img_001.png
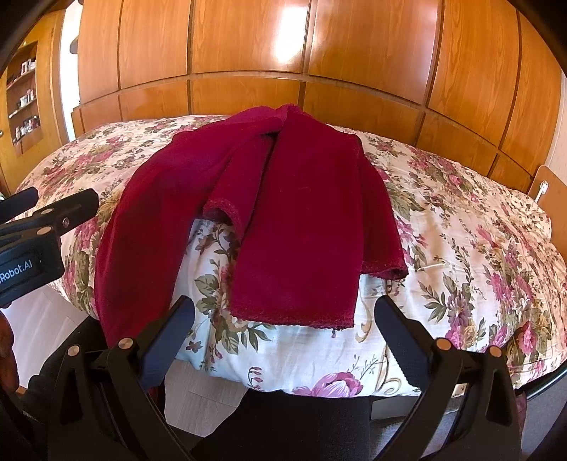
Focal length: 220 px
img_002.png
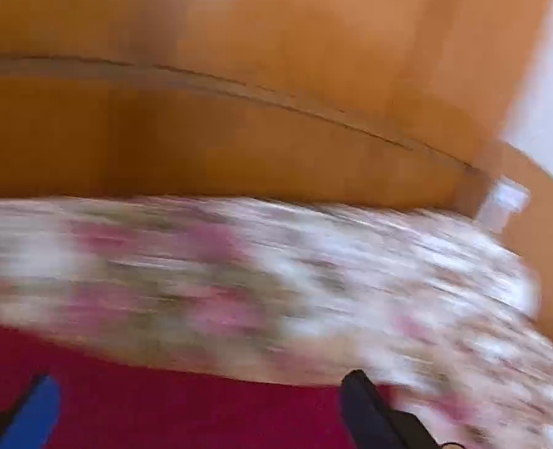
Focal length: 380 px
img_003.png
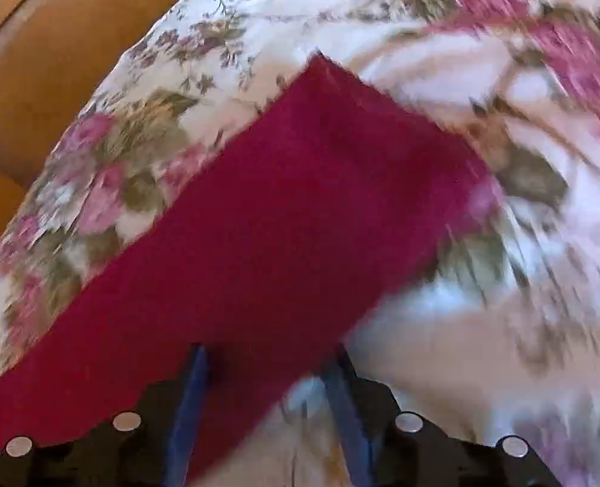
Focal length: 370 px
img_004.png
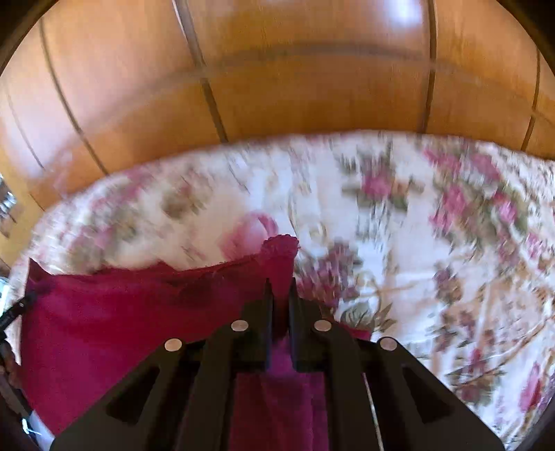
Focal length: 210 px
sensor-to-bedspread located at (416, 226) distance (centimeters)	16.8
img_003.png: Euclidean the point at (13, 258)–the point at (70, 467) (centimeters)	24.2
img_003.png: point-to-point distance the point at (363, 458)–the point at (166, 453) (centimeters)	4.1
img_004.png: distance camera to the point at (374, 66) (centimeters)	22.4
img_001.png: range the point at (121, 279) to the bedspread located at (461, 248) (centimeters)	36.2
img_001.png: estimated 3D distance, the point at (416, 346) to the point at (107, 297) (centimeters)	16.7
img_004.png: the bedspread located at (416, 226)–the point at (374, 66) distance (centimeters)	25.4
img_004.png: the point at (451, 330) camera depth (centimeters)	11.0
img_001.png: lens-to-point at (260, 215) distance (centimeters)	17.0
